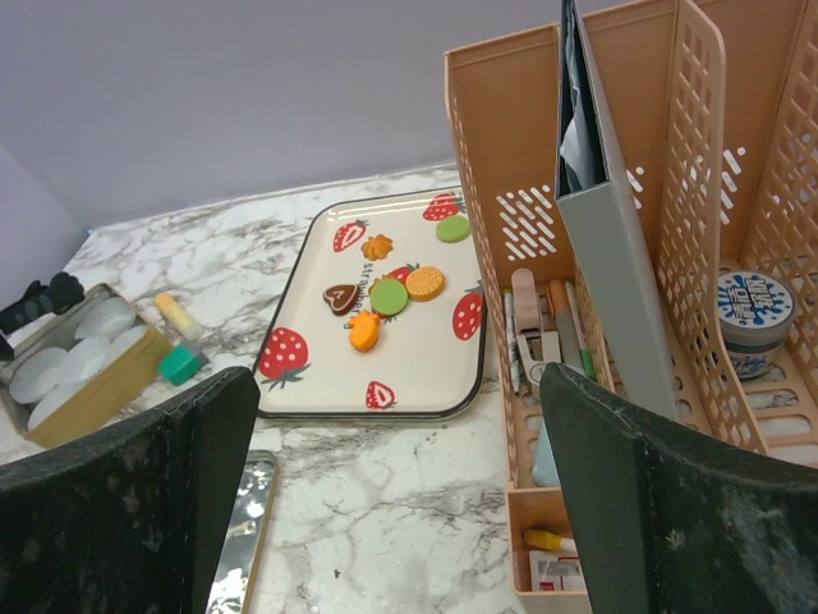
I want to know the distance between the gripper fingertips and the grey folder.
Around 9.6 cm, I'd say.
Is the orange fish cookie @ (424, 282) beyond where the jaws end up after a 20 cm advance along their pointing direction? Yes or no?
yes
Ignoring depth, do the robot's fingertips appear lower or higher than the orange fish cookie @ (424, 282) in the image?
The robot's fingertips are lower in the image.
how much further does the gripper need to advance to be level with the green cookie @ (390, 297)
31.3 cm in the pointing direction.
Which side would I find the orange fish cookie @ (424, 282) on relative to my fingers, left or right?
Pretty sure it's right.
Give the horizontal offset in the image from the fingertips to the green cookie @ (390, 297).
Best guess: 1.9 cm to the left.
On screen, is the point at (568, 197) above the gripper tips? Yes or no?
Yes.
